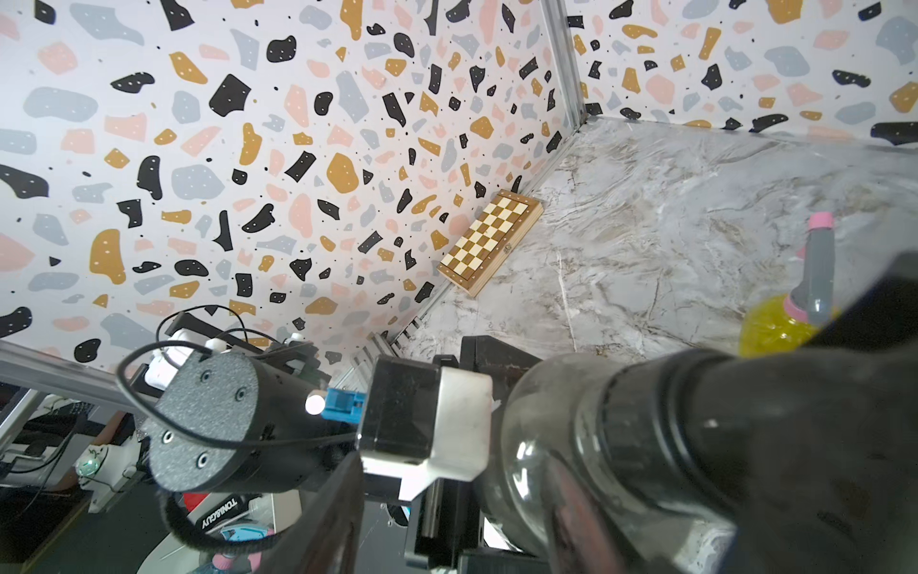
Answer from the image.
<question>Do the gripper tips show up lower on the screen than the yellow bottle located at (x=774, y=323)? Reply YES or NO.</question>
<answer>YES.</answer>
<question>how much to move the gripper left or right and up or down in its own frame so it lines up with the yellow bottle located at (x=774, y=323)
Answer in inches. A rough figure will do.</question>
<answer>13 in to the right, 4 in down.</answer>
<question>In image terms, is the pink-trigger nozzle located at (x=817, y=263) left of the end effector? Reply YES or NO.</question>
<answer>NO.</answer>
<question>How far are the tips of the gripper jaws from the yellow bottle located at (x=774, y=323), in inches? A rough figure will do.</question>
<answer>Roughly 16 in.</answer>
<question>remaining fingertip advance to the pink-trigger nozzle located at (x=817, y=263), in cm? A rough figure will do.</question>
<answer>Roughly 19 cm.</answer>
